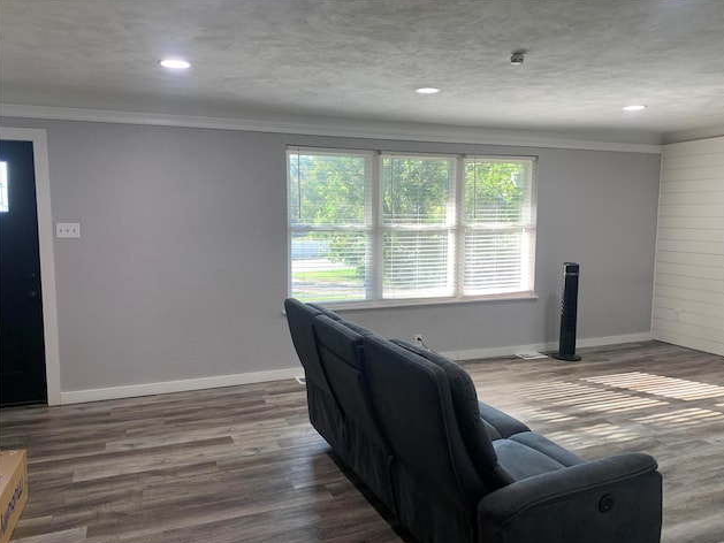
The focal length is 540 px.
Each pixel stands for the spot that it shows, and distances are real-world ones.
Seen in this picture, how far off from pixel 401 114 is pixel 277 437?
2859 mm

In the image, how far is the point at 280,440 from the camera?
353cm

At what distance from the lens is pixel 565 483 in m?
1.80

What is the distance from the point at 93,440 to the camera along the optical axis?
3.54 m

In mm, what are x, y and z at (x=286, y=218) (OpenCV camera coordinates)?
(-673, -474, 4764)

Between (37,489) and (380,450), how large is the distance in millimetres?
1884

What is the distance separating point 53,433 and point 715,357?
20.2 ft

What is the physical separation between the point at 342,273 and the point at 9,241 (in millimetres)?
2670

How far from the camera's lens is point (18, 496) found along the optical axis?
103 inches

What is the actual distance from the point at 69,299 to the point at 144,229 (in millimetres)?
775

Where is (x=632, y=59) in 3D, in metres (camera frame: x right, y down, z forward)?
(1.52, -1.20, 3.02)

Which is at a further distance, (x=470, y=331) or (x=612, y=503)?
(x=470, y=331)

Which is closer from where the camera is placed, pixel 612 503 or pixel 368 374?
pixel 612 503

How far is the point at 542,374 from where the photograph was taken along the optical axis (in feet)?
16.5

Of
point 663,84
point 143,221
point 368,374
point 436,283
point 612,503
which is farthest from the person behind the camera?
point 436,283

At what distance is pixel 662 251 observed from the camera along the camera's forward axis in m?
6.31

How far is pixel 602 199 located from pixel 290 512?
4937 mm

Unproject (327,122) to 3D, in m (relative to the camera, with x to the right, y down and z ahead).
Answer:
(-0.31, -1.32, 4.77)

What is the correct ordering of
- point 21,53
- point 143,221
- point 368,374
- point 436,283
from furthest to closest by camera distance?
point 436,283 > point 143,221 > point 21,53 > point 368,374

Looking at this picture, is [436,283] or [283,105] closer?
[283,105]

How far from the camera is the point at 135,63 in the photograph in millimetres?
3090

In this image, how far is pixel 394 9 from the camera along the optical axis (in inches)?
90.6

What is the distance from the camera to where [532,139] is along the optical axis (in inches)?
220
